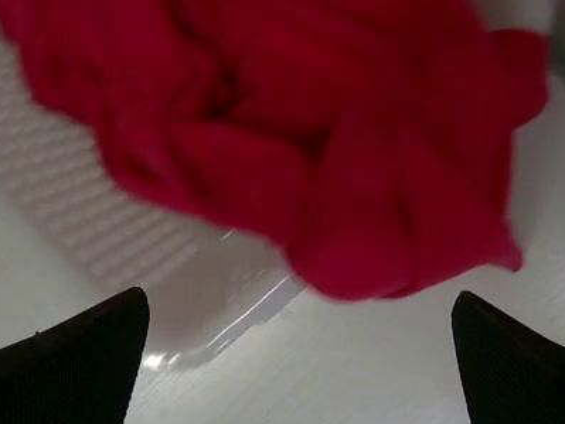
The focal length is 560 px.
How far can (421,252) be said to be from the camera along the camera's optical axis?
0.276 m

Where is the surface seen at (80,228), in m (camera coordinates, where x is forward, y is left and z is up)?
(0.401, 0.142, -0.012)

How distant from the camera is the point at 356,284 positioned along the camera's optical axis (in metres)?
0.276

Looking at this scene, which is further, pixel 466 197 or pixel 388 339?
pixel 388 339

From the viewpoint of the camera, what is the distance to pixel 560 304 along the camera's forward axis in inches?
13.83

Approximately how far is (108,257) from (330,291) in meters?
0.189

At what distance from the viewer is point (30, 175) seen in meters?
0.403

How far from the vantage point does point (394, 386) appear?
0.375 meters

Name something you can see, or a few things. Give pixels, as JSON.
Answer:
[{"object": "shirt", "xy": [251, 81]}]

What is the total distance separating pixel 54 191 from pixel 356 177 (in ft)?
0.753

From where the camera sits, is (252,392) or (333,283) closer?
(333,283)

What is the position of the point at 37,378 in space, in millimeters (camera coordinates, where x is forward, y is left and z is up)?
(92, 40, -27)

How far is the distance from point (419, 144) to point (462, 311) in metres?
0.168

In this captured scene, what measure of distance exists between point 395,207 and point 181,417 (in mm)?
237

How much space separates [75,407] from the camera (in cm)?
10.5

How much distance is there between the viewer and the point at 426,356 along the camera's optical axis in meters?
0.369

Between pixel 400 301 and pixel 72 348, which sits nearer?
pixel 72 348

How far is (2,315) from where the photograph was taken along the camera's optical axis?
1.380ft
